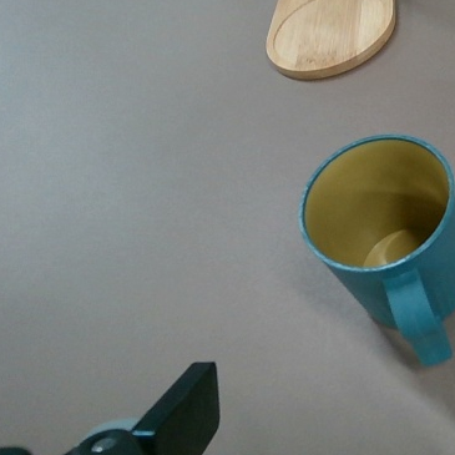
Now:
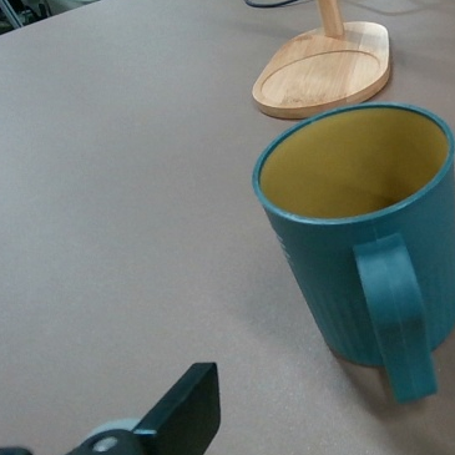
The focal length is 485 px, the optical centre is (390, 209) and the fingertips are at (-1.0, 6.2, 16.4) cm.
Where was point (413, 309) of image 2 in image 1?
[430, 328]
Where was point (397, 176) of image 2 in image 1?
[407, 193]
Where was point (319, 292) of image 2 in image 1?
[360, 298]
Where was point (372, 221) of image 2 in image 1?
[395, 267]
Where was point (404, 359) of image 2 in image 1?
[426, 348]
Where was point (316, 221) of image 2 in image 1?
[354, 268]
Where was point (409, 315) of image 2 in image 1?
[428, 330]
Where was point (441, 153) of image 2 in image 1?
[444, 183]
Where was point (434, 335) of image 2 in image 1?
[448, 305]
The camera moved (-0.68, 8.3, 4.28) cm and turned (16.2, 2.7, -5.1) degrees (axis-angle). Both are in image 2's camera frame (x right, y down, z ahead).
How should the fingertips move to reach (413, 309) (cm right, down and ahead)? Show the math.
In image 1: (430, 328)
Lens distortion: small
Corrected for the turn = (430, 328) rotated by (-16.2, -2.7, 5.1) degrees = (392, 491)
Parallax in y = 491 - 309 = 182 px
Pixels from centre = 491 - 209 = 282 px
Depth = (focal length * move down - pixels from centre * move ahead) / parallax = (485 * 8.3 - 282 * 4.28) / 182 = (4025.5 - 1206.96) / 182 = 2818.54 / 182 = 15.5 cm
Right of the camera = (x - centre x) * depth / focal length = (413 - 390) * 15.5 / 485 = 0.7 cm
Down from the camera = (y - centre y) * depth / focal length = (309 - 209) * 15.5 / 485 = 3.2 cm
Offset = (right, down, depth) - fingertips = (0.7, 3.2, 15.5) - (-1.0, 6.2, 16.4) = (1.7, -3.0, -0.9) cm
Would the fingertips close on that exact spot? no
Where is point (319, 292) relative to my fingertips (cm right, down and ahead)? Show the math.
In image 1: (360, 298)
Lens distortion: small
Corrected for the turn = (360, 298) rotated by (-16.2, -2.7, 5.1) degrees = (318, 448)
Parallax in y = 448 - 292 = 156 px
Pixels from centre = 448 - 209 = 239 px
Depth = (focal length * move down - pixels from centre * move ahead) / parallax = (485 * 8.3 - 239 * 4.28) / 156 = (4025.5 - 1022.92) / 156 = 3002.58 / 156 = 19.2 cm
Right of the camera = (x - centre x) * depth / focal length = (319 - 390) * 19.2 / 485 = -2.8 cm
Down from the camera = (y - centre y) * depth / focal length = (292 - 209) * 19.2 / 485 = 3.3 cm
Offset = (right, down, depth) - fingertips = (-2.8, 3.3, 19.2) - (-1.0, 6.2, 16.4) = (-1.8, -2.9, 2.8) cm
Would the fingertips close on that exact spot? no
